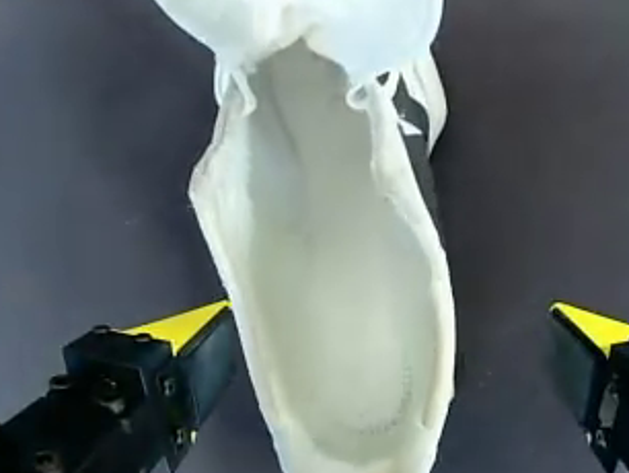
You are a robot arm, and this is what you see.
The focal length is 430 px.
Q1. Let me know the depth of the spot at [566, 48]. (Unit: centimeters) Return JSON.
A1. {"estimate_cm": 21}

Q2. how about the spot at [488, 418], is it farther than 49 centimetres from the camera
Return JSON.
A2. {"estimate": false}

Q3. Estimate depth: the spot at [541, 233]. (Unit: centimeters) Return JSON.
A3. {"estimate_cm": 21}

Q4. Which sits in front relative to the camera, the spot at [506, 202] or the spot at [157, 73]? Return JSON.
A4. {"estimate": "spot at [506, 202]"}

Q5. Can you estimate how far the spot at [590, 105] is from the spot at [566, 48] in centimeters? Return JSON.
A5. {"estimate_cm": 4}

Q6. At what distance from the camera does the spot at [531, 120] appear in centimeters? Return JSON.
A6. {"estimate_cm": 22}

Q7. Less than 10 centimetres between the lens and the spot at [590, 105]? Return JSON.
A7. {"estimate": false}

